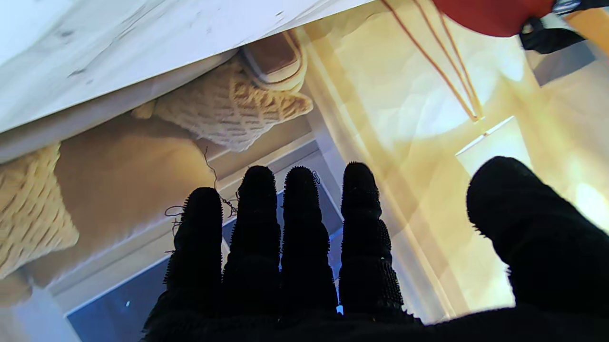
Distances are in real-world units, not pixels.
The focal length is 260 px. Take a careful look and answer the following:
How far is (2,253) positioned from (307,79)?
2.016 ft

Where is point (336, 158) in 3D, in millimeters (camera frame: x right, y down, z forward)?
(70, -26, 538)

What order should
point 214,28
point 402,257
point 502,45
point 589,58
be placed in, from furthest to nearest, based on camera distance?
point 589,58
point 502,45
point 402,257
point 214,28

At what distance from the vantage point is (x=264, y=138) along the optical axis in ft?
1.680

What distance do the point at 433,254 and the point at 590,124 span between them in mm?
722

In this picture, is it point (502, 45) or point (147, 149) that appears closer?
point (147, 149)

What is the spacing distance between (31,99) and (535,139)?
1.027 m

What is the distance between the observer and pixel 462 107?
63.8cm

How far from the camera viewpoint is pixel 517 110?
2.270 feet

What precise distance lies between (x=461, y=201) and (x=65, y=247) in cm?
79.1

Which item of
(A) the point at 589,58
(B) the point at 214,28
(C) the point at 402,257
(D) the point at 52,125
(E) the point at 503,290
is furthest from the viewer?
(A) the point at 589,58

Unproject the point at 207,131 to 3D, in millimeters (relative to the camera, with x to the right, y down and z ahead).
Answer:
(-180, -75, 490)

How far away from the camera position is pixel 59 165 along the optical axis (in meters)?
0.439

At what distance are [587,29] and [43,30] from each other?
0.490 m

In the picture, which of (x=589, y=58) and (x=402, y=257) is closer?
(x=402, y=257)

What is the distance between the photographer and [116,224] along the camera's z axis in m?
0.448

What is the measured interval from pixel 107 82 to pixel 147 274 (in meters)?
0.322

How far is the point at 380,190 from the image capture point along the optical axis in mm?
552

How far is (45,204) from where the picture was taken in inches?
16.92

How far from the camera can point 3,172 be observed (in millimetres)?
425

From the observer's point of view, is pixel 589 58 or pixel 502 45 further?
pixel 589 58

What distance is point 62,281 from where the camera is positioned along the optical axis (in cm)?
42.9

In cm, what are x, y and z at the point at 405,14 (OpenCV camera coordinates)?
(25.0, -38.0, 62.9)
